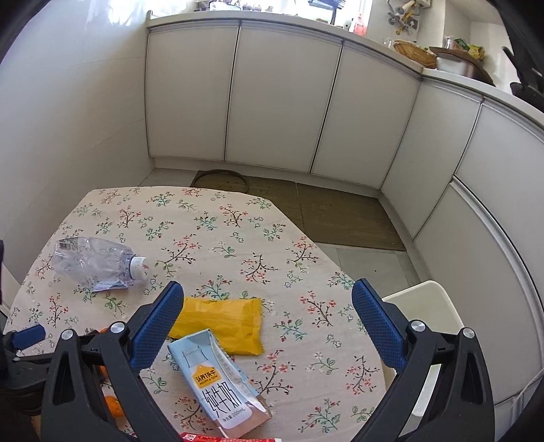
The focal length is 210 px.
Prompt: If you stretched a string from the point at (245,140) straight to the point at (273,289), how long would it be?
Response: 74.8 centimeters

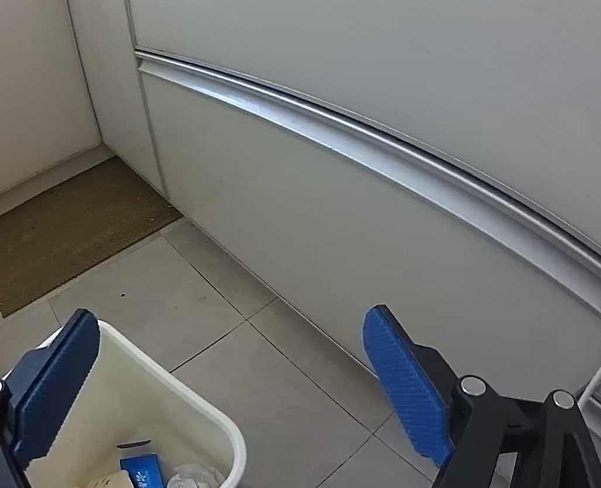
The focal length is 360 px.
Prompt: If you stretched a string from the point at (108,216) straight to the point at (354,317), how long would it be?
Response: 66.9 centimeters

